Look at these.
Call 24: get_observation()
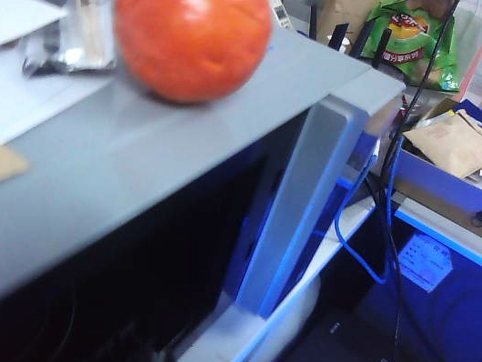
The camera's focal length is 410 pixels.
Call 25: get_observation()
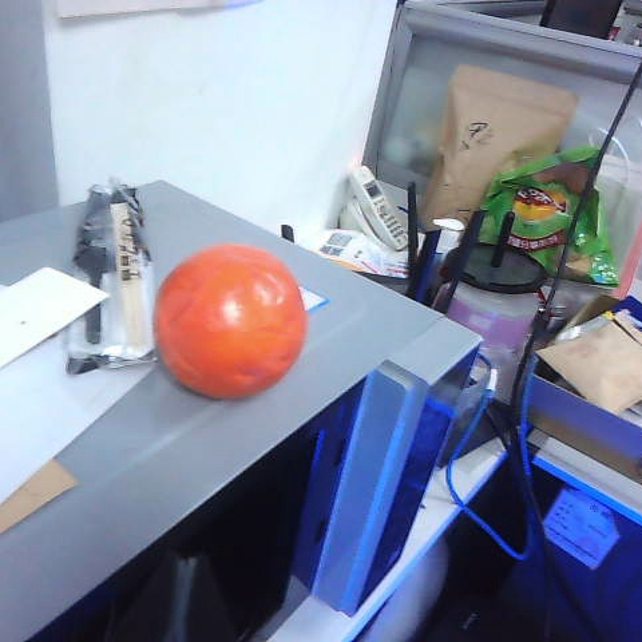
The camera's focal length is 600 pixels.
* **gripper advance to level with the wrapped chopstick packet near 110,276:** 11.1 inches
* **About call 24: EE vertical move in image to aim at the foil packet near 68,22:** up
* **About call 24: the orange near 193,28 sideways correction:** right: 0.2 inches
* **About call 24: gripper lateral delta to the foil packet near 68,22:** left: 2.8 inches
